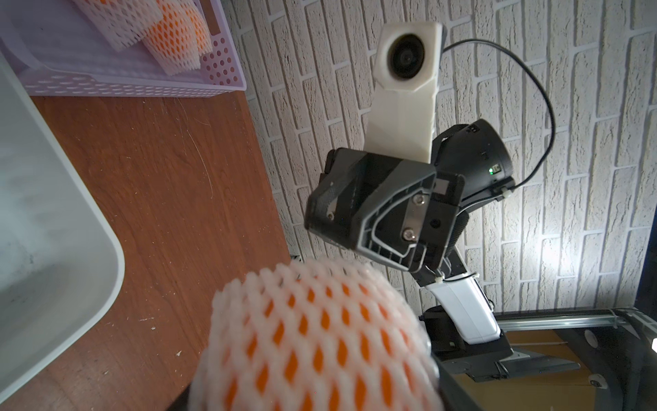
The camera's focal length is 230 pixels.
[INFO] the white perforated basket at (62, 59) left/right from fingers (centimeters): left 26.8
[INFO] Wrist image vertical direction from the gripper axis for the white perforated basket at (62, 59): up
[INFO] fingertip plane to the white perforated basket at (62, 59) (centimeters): 21.7
